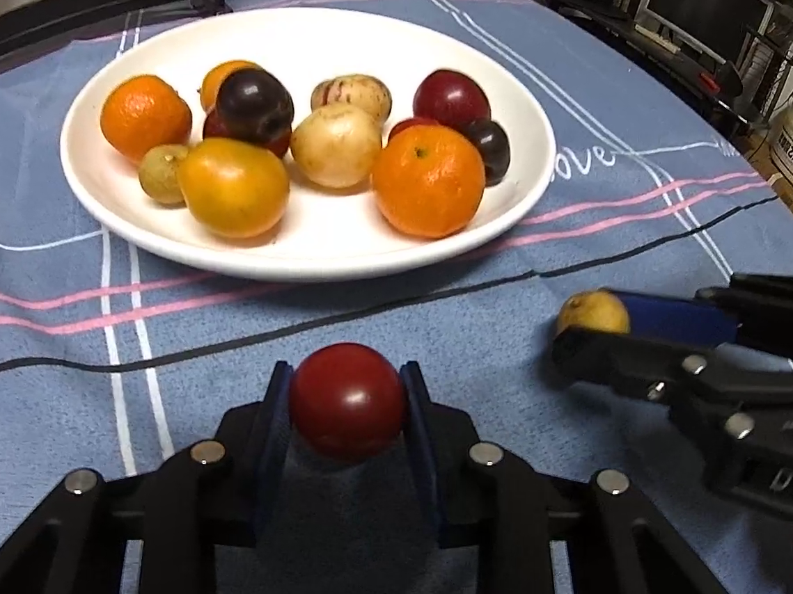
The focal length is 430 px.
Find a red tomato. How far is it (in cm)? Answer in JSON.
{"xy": [346, 391], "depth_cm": 10.1}
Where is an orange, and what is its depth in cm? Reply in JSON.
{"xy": [427, 174], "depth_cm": 14.9}
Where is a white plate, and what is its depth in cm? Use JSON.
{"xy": [331, 238], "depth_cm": 17.2}
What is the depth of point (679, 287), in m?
0.173
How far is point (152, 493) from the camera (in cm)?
6.2
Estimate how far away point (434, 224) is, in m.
0.155
